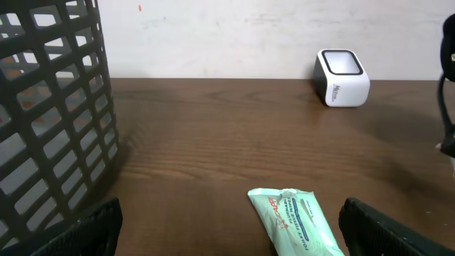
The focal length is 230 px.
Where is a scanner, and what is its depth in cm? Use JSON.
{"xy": [342, 77], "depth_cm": 44.8}
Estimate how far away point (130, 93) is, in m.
0.532
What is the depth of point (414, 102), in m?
0.505
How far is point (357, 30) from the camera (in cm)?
53.7
